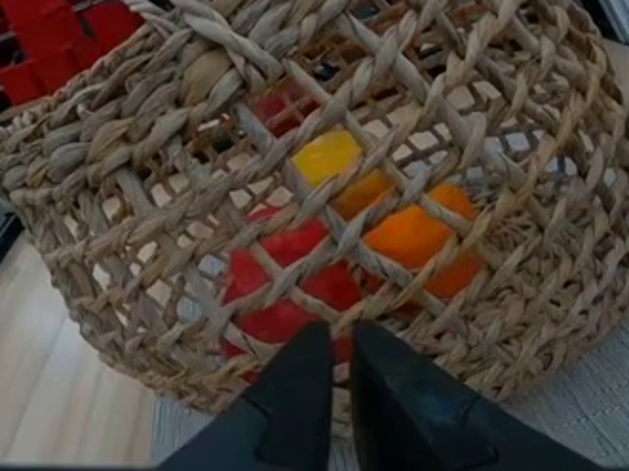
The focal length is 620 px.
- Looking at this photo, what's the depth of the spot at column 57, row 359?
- 47 cm from the camera.
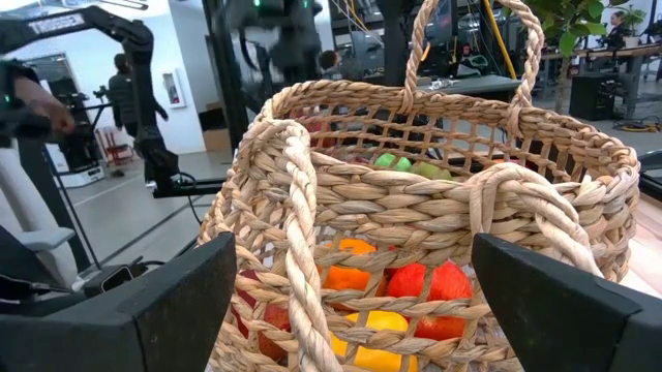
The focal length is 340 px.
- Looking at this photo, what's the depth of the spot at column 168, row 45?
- 483 cm from the camera.
